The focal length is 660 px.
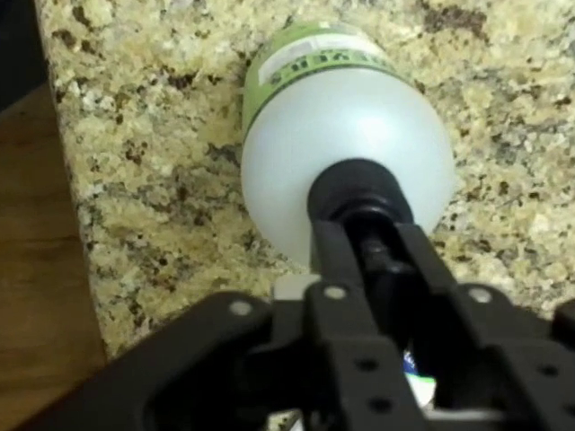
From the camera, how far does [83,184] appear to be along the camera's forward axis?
1.064ft

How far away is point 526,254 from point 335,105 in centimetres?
20.3

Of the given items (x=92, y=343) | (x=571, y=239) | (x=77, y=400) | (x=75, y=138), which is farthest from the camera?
(x=92, y=343)

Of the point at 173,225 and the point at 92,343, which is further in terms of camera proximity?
the point at 92,343

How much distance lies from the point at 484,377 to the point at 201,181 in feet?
0.772

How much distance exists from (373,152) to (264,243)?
160 mm

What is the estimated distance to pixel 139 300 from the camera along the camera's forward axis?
1.141ft

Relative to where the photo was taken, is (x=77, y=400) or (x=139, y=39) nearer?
(x=77, y=400)

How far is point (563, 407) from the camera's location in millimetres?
92

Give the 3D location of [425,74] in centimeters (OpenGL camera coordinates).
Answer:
(6.5, 6.7, -31.5)

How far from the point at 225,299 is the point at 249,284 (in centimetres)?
22.9

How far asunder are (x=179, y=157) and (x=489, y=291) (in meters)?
0.217

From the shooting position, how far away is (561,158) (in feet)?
1.094

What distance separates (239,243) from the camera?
13.40 inches

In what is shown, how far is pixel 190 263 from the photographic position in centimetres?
34.3

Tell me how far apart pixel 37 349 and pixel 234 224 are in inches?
41.96

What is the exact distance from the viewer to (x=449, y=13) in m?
0.305

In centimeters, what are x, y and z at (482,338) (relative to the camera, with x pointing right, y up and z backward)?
(3.2, -2.1, -11.3)

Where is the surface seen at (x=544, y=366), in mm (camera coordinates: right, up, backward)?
(38, -22, -101)

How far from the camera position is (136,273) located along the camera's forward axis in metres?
0.343

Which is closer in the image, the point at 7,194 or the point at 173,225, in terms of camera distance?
the point at 173,225

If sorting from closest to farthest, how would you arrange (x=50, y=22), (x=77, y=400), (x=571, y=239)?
(x=77, y=400) → (x=50, y=22) → (x=571, y=239)

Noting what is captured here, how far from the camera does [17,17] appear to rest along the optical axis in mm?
404
